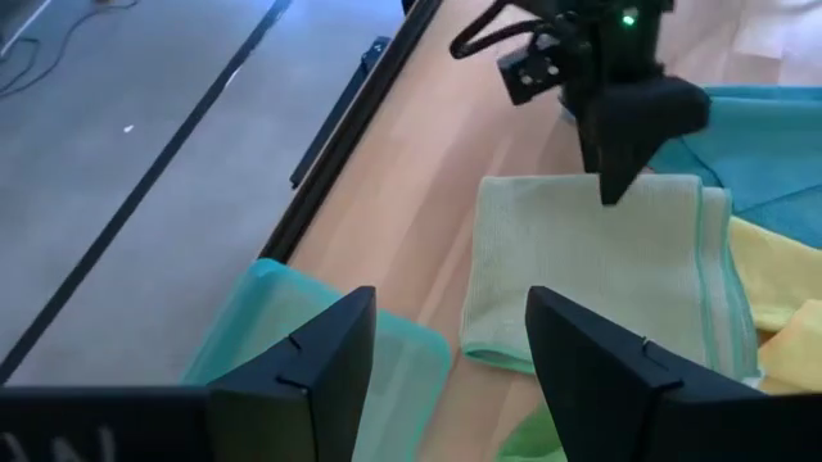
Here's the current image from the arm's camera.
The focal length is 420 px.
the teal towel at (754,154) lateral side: right
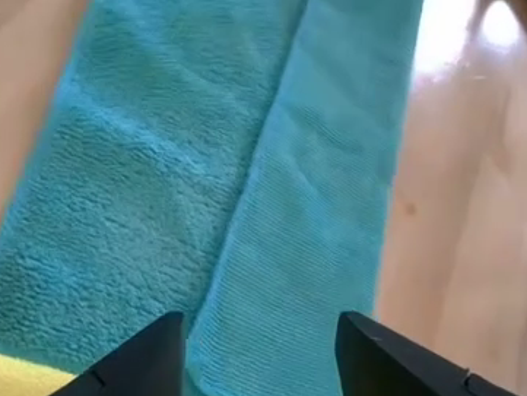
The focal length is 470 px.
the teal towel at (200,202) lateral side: left
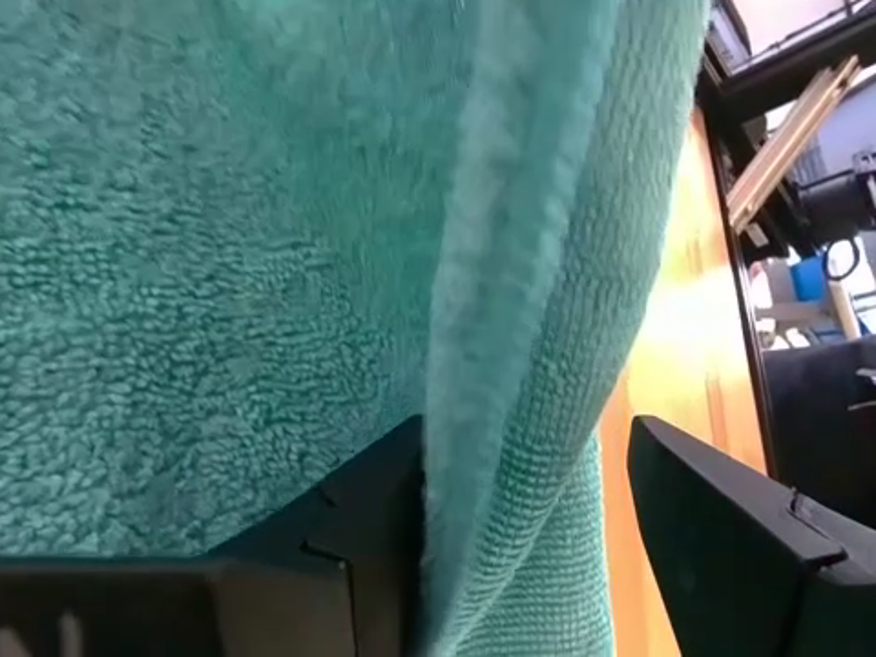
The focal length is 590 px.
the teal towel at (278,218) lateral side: left
